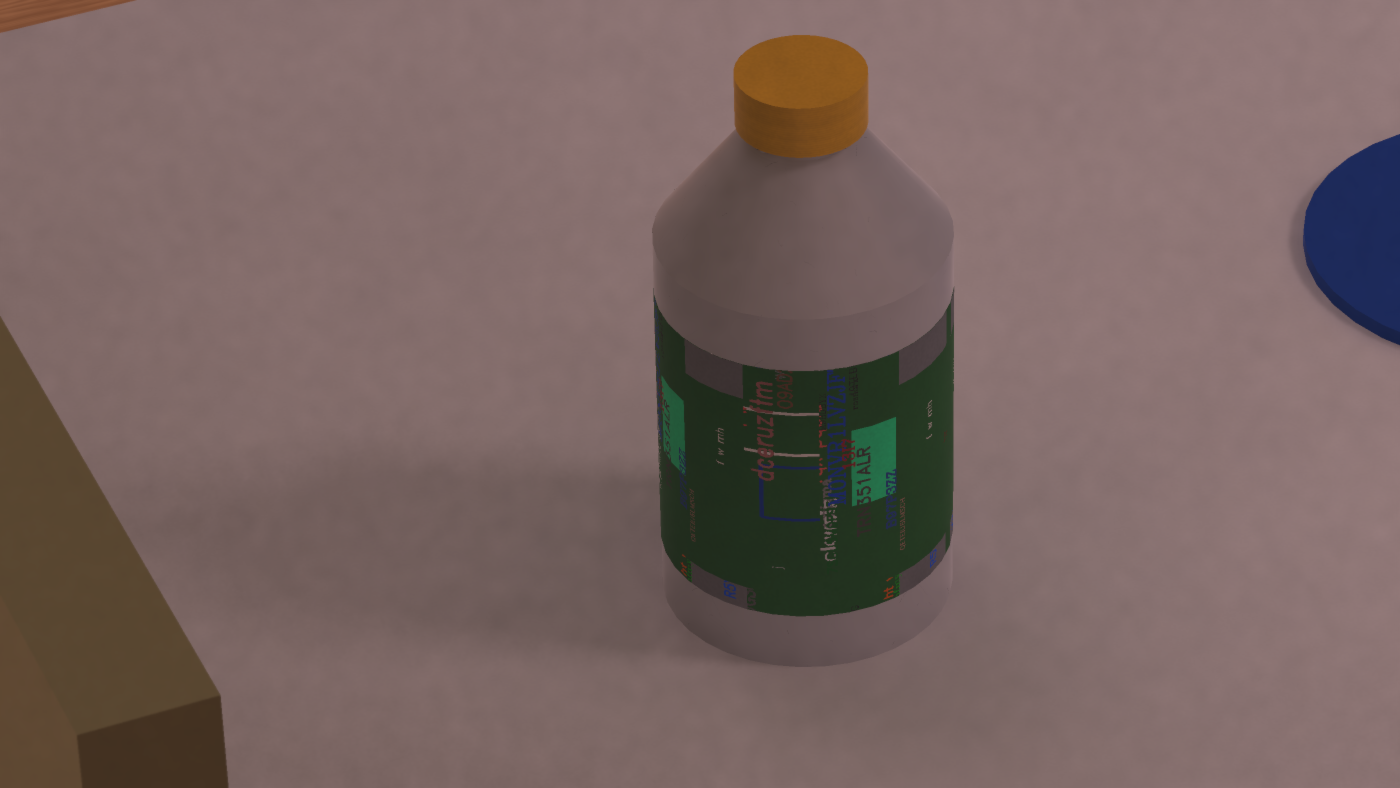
If you measured from the camera, would the bottle located at (804, 374) or the point at (1153, 83) be closer?
The bottle located at (804, 374)

distance the bottle located at (804, 374) and the point at (943, 288)
Measure in metres.
0.04 m

i need the depth for the point at (943, 288)
Measure in metres.
1.35 m

If I'm looking through this camera, how far away is the point at (813, 653)? Measure in metres.
1.39 m

Please estimate how far the point at (149, 202) lies from the point at (413, 604). Measure in metres.
0.19 m

